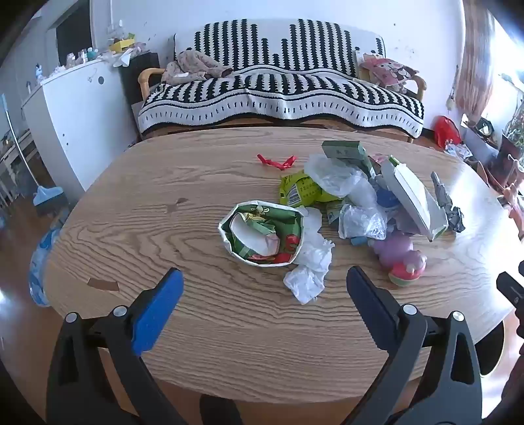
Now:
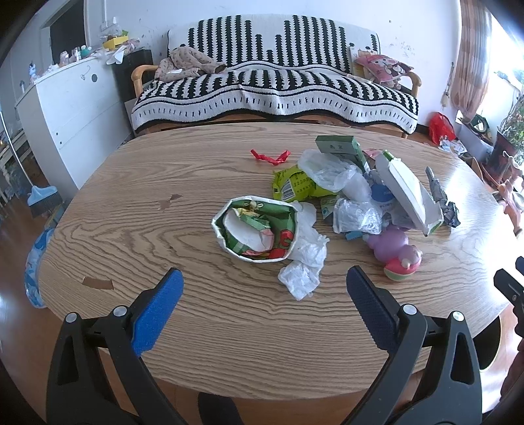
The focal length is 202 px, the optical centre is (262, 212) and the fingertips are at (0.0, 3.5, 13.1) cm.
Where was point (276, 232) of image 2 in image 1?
[282, 237]
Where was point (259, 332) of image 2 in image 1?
[265, 336]
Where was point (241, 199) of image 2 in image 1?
[247, 204]
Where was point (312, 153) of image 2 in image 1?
[319, 158]
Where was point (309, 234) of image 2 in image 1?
[315, 239]
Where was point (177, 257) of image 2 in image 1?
[184, 260]
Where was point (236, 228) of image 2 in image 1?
[242, 232]
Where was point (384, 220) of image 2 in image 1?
[389, 225]
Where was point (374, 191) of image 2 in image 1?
[379, 196]
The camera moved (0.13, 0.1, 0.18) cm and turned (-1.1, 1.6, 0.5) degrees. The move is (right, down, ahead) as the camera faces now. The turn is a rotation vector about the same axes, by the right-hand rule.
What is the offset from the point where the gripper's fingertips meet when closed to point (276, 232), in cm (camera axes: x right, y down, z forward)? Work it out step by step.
Same point in image 1: (282, 237)
Lens distortion: small
Corrected for the turn = (282, 237) rotated by (1.1, -1.6, -0.5) degrees = (276, 233)
Disparity in y = 233 - 232 = 1 px, too small to triangulate
Depth by eye ≈ 22.8 cm
Right of the camera = (x - centre x) * depth / focal length = (276 - 262) * 22.8 / 202 = 1.6 cm
Down from the camera = (y - centre y) * depth / focal length = (232 - 212) * 22.8 / 202 = 2.3 cm
From the fingertips = (right, down, depth) - fingertips = (1.6, 2.3, 22.8) - (0.0, 3.5, 13.1) = (1.6, -1.2, 9.7) cm
If I closed now, would that point be between the fingertips? no
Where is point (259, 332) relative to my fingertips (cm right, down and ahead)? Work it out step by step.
Same point in image 1: (265, 336)
Lens distortion: too large to triangulate
Depth by eye ≈ 17.6 cm
Right of the camera ≈ -0.3 cm
Down from the camera ≈ 12.1 cm
From the fingertips = (right, down, depth) - fingertips = (-0.3, 12.1, 17.6) - (0.0, 3.5, 13.1) = (-0.3, 8.6, 4.5) cm
If I closed now, would that point be between the fingertips? no
